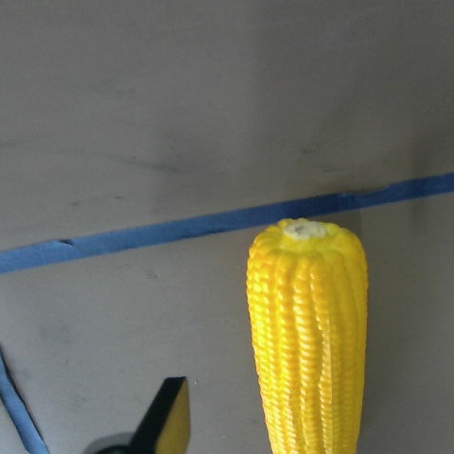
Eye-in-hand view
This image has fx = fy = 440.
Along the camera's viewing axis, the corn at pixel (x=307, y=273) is 7 inches out.
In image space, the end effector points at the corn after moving up.
